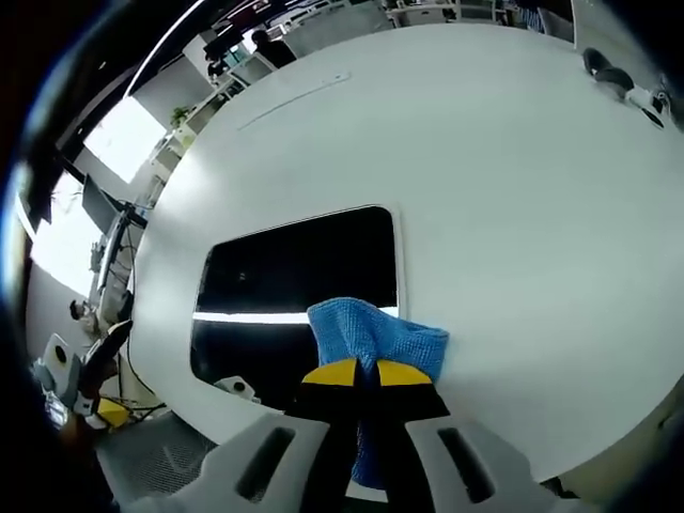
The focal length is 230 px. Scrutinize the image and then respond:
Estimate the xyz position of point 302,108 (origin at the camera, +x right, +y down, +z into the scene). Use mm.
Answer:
(-90, -269, 326)

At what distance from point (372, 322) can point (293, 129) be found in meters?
0.313

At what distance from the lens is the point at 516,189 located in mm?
139

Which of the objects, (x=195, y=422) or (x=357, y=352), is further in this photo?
(x=195, y=422)

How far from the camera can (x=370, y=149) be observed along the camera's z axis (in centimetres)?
21.1

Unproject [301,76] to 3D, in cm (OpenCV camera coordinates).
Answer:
(-14.2, -50.3, 45.2)

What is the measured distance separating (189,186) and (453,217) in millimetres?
531

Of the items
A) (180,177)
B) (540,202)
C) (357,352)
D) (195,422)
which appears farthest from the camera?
(180,177)

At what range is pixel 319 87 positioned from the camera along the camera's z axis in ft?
1.171

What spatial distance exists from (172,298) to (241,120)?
47.5cm

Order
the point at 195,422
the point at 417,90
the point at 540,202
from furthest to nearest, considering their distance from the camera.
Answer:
the point at 417,90
the point at 195,422
the point at 540,202

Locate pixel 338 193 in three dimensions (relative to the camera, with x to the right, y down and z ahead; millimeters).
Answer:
(-14, -60, 198)

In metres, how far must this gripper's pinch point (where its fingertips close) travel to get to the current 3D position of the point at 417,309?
0.038

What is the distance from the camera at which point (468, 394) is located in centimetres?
10.4

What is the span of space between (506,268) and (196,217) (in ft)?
1.367

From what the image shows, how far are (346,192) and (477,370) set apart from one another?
0.566ft

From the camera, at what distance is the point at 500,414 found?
0.091m

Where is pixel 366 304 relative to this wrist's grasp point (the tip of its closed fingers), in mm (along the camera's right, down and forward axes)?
(-4, -31, -4)

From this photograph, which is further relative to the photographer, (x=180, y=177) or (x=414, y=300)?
(x=180, y=177)

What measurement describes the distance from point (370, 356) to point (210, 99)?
4.446 metres

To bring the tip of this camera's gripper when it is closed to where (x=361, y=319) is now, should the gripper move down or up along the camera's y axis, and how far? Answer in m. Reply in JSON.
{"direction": "up", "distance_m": 0.024}

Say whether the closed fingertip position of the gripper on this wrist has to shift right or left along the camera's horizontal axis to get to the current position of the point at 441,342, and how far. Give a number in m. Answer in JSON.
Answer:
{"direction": "right", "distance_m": 0.035}

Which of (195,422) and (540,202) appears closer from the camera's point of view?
(540,202)

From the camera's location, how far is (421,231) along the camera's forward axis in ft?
0.508

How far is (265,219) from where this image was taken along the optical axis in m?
0.222

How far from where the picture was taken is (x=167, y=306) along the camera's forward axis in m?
0.252

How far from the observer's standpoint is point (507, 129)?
164 mm
